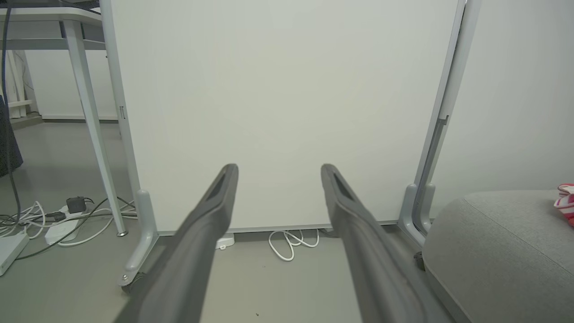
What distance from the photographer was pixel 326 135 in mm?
723

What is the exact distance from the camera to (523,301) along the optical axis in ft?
1.192

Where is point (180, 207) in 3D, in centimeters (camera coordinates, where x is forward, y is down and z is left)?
(75.1, 18.3, 36.6)

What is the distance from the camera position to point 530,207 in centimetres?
46.9

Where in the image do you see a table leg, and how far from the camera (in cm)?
[94, 134], 75.6 cm

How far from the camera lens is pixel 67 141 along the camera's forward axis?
193.8cm

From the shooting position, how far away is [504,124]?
2.550ft

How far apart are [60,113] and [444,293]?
12.671 feet

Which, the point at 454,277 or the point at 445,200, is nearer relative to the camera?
the point at 454,277

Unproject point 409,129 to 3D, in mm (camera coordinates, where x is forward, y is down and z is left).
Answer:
(752, -89, -425)

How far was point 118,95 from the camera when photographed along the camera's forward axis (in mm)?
603

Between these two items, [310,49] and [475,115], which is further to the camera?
[475,115]

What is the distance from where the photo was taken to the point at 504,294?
0.398 m

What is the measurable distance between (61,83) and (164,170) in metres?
2.990

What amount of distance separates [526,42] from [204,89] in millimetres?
1050

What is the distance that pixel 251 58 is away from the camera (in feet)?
2.023

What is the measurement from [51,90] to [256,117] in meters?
3.245

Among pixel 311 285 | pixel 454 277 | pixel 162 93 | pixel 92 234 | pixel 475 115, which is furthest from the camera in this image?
pixel 92 234
